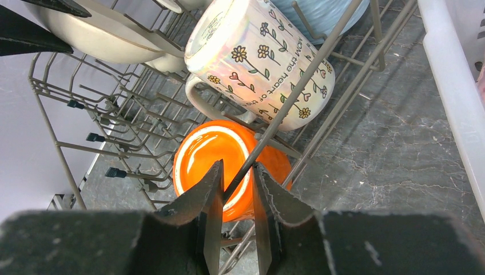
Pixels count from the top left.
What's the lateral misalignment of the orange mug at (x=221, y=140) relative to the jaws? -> 1.4 cm left, roughly.
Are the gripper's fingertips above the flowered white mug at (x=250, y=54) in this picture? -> Nope.
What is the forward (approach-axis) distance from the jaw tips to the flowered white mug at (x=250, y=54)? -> About 8.4 cm, forward only.
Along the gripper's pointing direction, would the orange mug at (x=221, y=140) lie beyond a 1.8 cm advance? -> Yep.
